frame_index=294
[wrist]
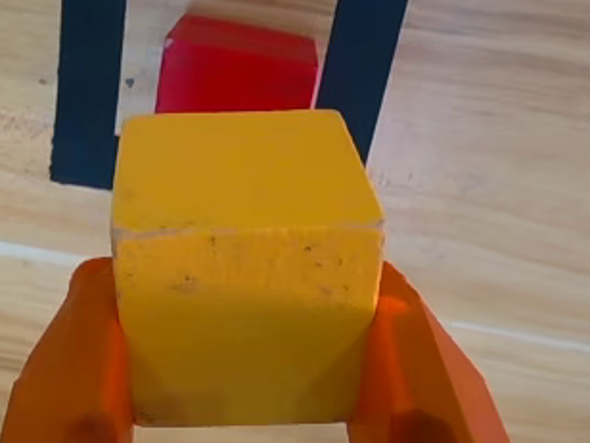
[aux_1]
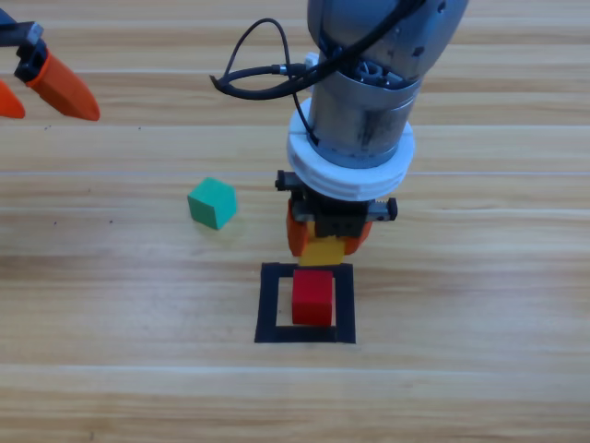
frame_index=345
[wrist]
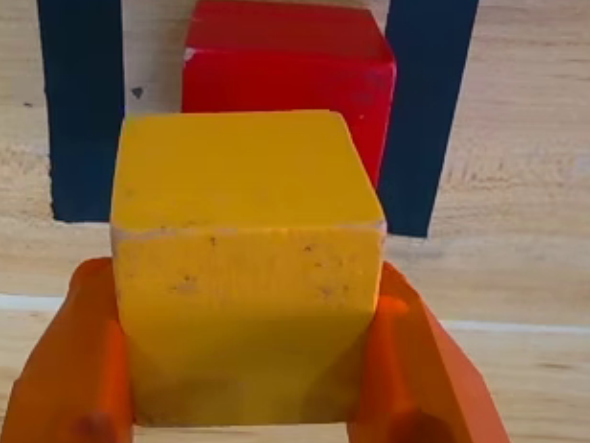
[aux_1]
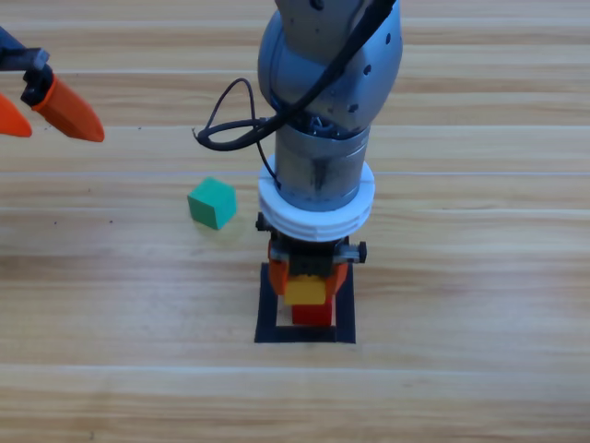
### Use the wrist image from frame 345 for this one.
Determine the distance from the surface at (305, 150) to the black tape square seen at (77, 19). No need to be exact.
I get 8 cm.

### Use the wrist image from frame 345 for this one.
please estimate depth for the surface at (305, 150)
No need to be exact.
I'd say 12 cm.

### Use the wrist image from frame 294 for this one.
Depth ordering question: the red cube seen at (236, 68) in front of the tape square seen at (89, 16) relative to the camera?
yes

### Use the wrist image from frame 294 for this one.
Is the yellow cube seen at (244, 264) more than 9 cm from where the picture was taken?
yes

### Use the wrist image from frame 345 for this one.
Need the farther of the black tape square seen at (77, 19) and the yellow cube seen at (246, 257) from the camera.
The black tape square, I'd say.

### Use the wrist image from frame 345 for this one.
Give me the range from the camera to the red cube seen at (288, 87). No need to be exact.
14 cm.

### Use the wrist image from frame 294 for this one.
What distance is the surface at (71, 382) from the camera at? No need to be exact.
Depth: 10 cm.

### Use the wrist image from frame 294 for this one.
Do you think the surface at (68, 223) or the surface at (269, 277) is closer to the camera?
The surface at (269, 277) is closest.

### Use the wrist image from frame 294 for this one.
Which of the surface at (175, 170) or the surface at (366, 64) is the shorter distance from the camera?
It's the surface at (175, 170).

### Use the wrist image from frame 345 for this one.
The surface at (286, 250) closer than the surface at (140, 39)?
yes

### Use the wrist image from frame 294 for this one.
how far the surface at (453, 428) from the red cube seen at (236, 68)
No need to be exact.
Around 12 cm, point to point.

